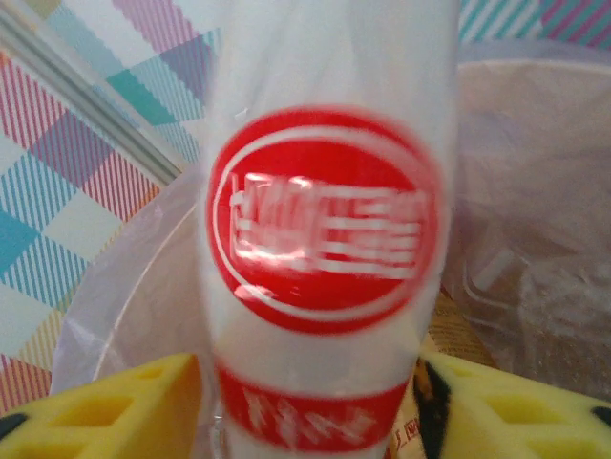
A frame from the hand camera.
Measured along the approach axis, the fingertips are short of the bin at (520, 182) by 12.4 centimetres.
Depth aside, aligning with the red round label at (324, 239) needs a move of 0.3 centimetres right and 4.1 centimetres up.
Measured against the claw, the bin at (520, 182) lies right.
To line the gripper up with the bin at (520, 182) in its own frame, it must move 0.8 centimetres up.
